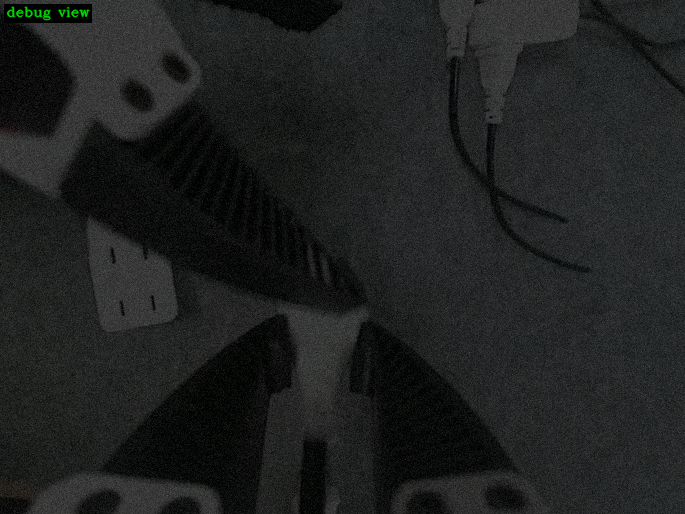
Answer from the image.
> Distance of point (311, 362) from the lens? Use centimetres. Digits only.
12.8
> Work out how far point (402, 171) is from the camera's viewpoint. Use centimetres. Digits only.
26.9
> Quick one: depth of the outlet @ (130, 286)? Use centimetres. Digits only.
20.9
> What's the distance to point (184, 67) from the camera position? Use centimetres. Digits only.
9.2
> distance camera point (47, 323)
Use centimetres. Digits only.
21.8
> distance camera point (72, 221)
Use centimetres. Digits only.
21.8
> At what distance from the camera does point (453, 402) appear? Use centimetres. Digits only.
9.9
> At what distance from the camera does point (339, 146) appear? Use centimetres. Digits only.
25.6
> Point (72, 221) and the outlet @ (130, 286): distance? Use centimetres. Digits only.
4.2
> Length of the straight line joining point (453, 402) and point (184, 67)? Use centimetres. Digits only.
8.4
